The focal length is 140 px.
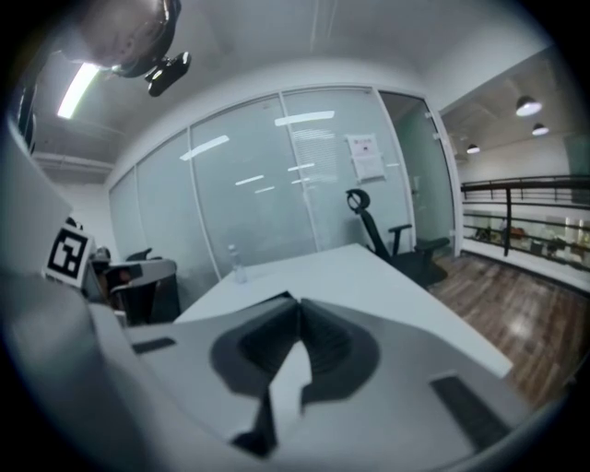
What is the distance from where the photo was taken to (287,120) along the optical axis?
114.3 cm

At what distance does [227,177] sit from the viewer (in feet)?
4.004

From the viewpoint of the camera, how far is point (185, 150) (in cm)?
117.8

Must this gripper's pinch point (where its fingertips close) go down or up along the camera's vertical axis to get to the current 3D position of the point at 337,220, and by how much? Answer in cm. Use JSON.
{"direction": "up", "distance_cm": 16.5}

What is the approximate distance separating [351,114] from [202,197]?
1.776 metres

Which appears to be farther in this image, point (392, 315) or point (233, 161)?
point (233, 161)

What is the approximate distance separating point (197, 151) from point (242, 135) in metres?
0.547

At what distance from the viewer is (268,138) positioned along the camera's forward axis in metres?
1.170

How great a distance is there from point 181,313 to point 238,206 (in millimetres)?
987

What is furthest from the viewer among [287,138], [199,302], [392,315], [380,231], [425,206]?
[425,206]

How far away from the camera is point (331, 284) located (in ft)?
1.829

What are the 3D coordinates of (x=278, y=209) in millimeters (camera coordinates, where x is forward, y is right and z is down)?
(1259, -185, -212)

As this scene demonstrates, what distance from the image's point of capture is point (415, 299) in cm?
32.3

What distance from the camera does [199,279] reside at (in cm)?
137.3

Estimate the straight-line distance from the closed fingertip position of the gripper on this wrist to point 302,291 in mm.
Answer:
492

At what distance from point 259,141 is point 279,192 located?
1.818ft

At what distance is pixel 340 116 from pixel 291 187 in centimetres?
91.5

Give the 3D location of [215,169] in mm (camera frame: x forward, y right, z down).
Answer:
(1208, -848, -644)

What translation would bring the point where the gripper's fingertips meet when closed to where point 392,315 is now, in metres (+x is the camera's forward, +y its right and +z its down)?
(0.197, 0.262, 0.175)

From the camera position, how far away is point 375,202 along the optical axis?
1.248 meters

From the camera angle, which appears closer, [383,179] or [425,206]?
[383,179]

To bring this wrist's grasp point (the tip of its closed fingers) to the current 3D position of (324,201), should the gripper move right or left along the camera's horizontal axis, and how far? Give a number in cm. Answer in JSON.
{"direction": "right", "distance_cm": 23.9}

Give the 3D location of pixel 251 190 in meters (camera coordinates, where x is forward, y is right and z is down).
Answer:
(1.237, -0.450, -0.399)

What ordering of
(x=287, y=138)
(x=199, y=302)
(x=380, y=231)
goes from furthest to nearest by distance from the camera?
(x=380, y=231), (x=287, y=138), (x=199, y=302)

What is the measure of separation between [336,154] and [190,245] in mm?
1808

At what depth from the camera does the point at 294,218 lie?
4.158ft
